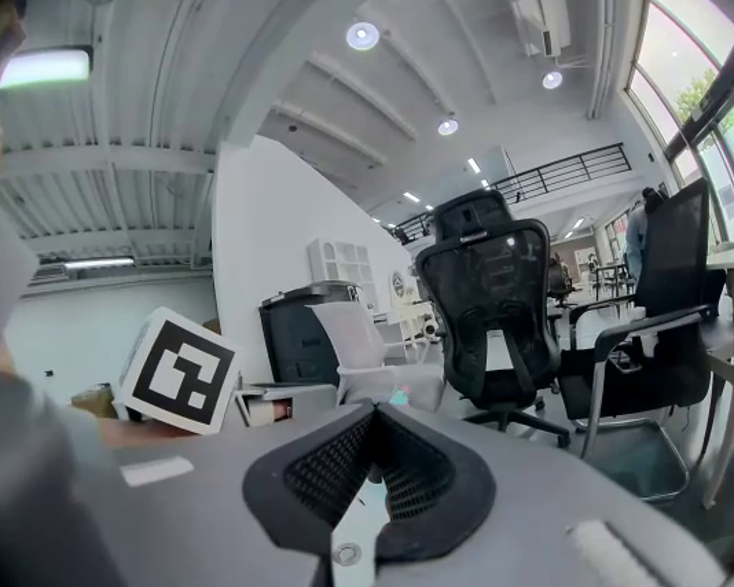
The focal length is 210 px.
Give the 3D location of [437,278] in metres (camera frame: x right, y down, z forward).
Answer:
(0.282, -0.062, 0.799)

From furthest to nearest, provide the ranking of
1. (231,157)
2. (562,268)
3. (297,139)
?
1. (297,139)
2. (562,268)
3. (231,157)

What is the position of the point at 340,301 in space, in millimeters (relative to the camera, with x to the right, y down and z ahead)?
(-168, 51, 1293)

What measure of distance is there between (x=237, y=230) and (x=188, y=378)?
1.51 m

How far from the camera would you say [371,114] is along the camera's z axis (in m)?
4.31

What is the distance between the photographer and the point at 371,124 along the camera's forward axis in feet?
15.15

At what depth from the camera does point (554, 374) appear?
0.58 m

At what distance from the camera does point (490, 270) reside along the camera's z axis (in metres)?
0.68

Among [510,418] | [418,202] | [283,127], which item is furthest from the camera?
[418,202]

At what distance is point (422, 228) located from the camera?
6503mm

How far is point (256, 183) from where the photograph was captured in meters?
2.21

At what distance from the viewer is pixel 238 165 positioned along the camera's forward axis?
1.33 m

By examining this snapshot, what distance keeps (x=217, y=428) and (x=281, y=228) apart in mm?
2647

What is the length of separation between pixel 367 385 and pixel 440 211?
824mm

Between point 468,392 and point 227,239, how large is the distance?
1609 millimetres

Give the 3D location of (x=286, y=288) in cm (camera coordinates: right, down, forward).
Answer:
(-93.4, -6.8, 233.5)

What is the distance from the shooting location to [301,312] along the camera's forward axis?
1173 millimetres

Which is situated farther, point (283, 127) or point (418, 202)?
point (418, 202)

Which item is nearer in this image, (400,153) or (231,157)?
(231,157)

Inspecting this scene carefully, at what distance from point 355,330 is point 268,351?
2.145ft

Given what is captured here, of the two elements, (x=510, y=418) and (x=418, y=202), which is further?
(x=418, y=202)

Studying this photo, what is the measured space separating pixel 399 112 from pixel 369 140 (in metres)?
1.22

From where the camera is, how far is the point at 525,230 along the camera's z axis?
0.58 meters
